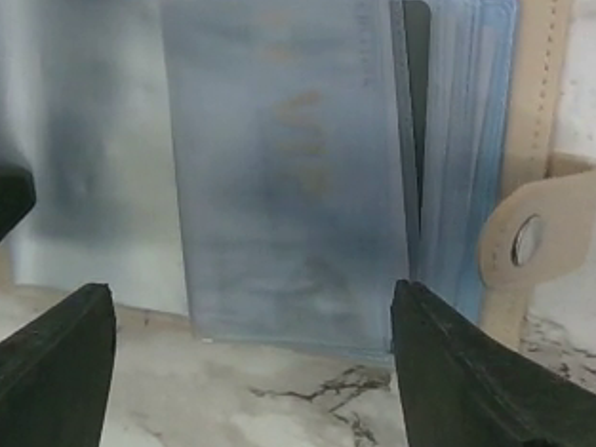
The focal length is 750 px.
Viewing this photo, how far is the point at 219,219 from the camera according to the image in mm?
187

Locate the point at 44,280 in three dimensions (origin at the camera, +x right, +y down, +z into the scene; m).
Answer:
(-0.078, 0.018, 0.229)

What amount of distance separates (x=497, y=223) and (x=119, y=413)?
0.154m

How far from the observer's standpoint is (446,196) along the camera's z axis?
0.173 metres

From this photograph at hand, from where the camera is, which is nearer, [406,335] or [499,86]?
[406,335]

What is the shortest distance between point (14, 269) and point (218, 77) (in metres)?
0.102

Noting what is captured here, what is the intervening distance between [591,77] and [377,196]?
5.3cm

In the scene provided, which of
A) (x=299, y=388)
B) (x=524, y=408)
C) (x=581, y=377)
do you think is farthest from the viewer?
(x=299, y=388)

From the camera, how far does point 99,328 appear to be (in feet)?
0.439

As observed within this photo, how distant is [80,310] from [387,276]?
0.080 meters

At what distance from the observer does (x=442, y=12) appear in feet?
0.525

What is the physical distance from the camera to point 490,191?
173 mm

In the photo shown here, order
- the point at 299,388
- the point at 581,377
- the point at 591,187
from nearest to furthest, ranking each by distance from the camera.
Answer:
the point at 591,187, the point at 581,377, the point at 299,388

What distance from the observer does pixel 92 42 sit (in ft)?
0.642

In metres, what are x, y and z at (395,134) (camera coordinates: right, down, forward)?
(0.022, -0.020, 0.168)

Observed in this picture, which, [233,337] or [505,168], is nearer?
[505,168]

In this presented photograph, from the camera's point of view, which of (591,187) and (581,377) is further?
(581,377)

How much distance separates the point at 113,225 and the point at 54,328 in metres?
0.100

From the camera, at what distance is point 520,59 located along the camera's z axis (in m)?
0.165

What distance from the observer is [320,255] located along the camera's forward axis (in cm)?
18.3

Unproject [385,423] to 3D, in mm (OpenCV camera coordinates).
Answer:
(24, 55, 210)

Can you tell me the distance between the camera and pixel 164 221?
208 mm

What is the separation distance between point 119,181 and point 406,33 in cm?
9.2
